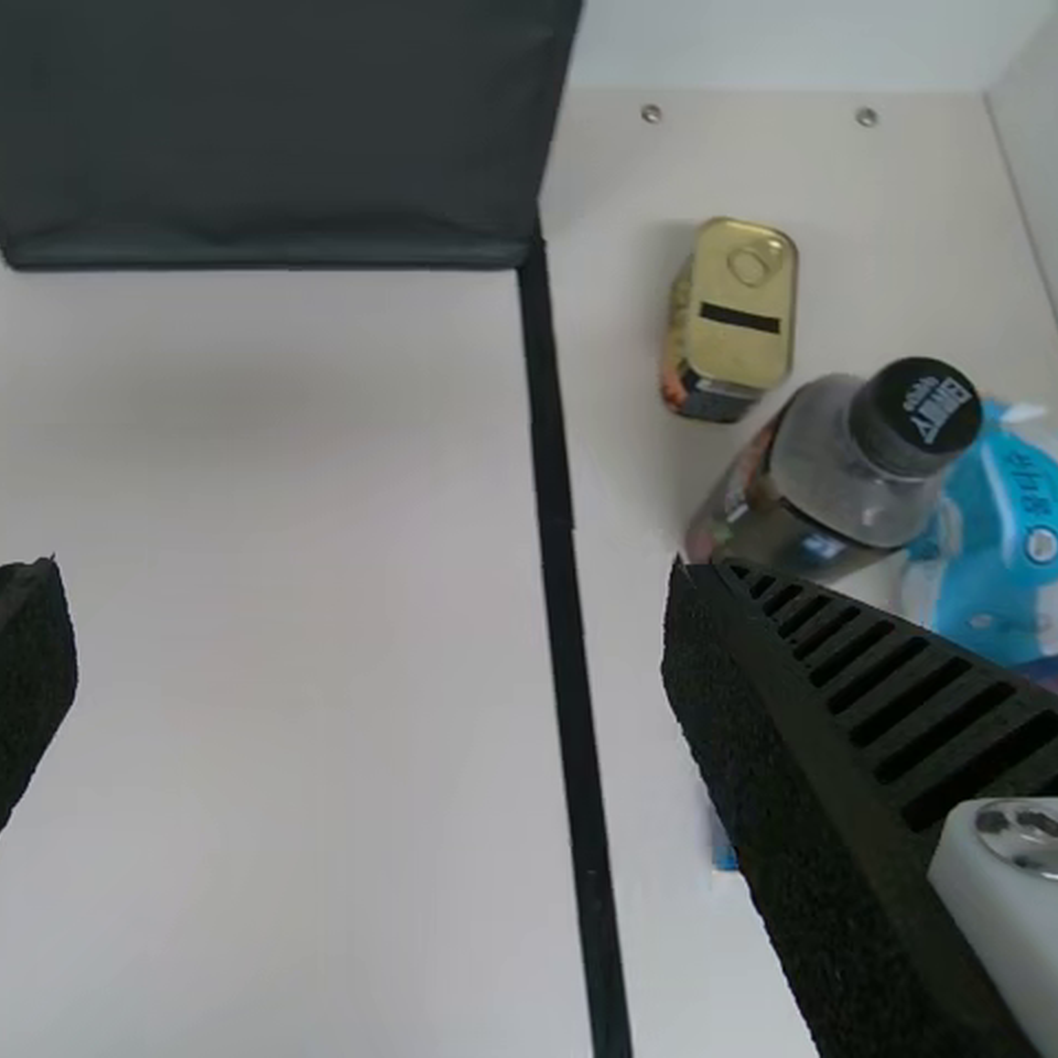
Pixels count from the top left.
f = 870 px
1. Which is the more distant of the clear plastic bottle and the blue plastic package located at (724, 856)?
blue plastic package
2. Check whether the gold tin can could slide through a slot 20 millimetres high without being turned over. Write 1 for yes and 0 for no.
0
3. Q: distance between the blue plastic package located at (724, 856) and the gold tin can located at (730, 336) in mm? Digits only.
256
